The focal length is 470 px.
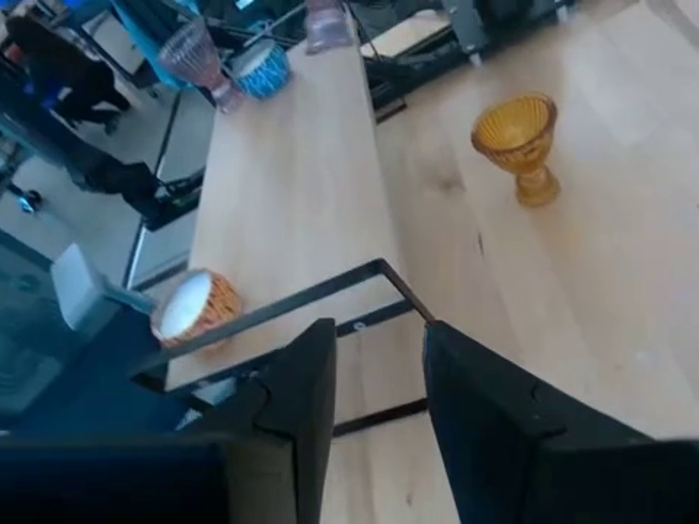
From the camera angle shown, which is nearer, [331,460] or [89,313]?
[331,460]

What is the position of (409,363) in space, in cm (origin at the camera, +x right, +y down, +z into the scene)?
(5.4, 9.0, 42.4)

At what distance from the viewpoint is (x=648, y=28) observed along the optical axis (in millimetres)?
487

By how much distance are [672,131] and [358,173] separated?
11.06 inches

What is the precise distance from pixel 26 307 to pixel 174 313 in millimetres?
1169

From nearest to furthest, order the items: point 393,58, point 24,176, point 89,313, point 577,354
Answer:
point 577,354 → point 393,58 → point 89,313 → point 24,176

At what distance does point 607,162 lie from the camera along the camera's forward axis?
428 millimetres

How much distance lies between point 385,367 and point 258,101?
326mm

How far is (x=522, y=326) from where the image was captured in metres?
0.388

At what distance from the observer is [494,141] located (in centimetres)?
39.9

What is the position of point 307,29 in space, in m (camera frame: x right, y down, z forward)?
(-0.046, -0.255, 0.514)

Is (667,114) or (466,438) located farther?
(667,114)

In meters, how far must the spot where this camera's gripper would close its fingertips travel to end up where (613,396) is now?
0.288

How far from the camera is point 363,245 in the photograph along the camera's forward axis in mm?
318

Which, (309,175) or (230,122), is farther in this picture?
(230,122)

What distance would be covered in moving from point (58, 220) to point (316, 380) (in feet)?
14.324

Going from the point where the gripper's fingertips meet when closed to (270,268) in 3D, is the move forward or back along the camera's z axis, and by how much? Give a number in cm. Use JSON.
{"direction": "forward", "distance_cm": 25.0}

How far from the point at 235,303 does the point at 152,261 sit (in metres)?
2.435

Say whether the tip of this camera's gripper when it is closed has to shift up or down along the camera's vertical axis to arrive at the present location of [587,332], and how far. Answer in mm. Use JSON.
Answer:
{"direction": "down", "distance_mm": 35}

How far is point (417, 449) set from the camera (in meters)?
0.378

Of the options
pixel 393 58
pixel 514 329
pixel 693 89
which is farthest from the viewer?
pixel 393 58

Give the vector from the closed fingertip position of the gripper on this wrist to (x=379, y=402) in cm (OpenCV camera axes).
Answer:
(1.8, 10.6, 30.9)

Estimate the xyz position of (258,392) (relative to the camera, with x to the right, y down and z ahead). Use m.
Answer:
(-0.014, 0.019, 0.070)

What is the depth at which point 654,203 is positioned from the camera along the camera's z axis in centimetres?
38.5

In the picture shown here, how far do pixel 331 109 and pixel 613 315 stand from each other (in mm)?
294

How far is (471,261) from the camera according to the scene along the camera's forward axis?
1.469 ft

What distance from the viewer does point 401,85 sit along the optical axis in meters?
0.637
